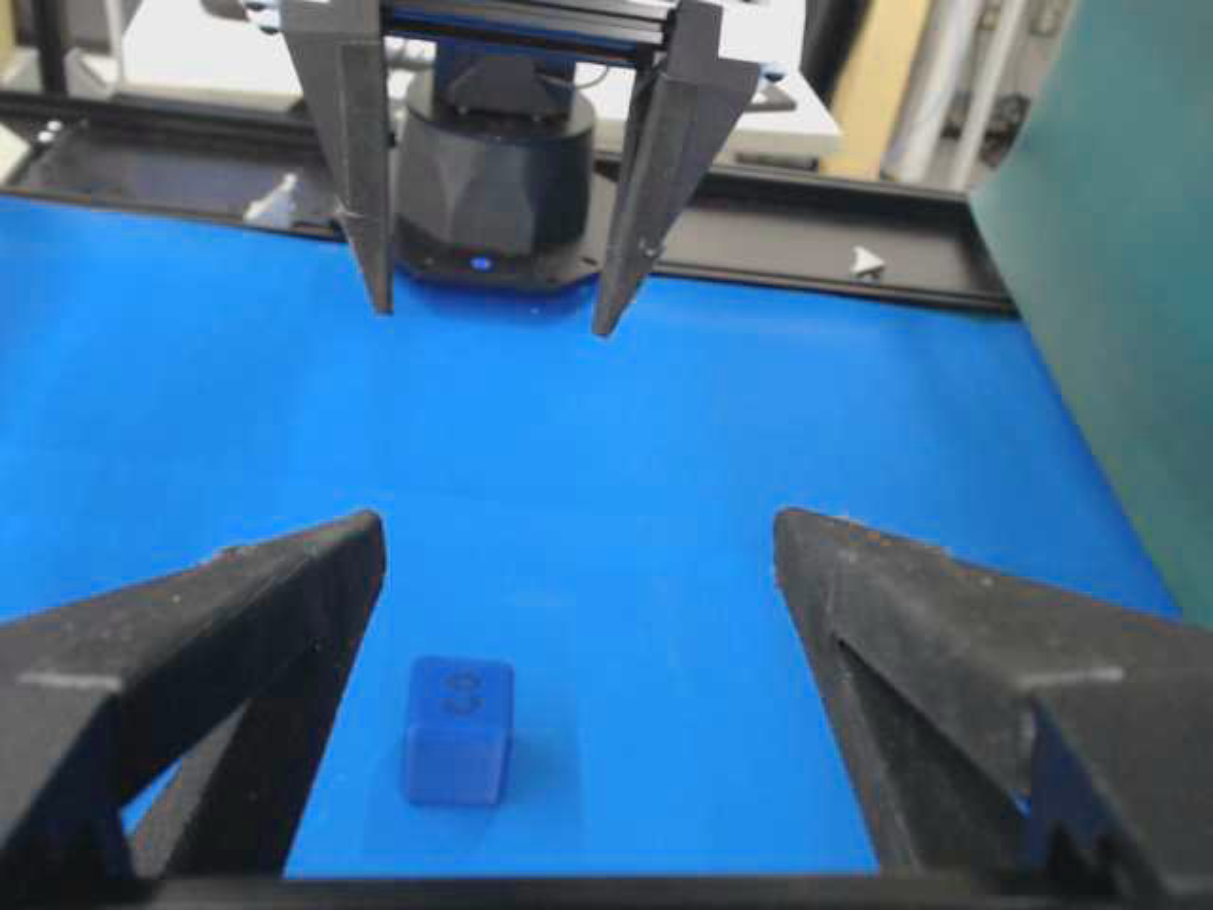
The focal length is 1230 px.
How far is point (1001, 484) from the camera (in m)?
0.660
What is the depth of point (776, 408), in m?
0.681
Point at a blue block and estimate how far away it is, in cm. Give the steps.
Position in the image: (461, 700)
Edge pixels: (454, 803), (464, 659)
Size in the image = sqrt((464 - 454)^2 + (803 - 659)^2) = 144 px
Physical size: about 5.1 cm
Distance = focal length * physical size / size in the image = 1230 * 5.1 / 144 = 43.6 cm
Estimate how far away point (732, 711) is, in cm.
50.7
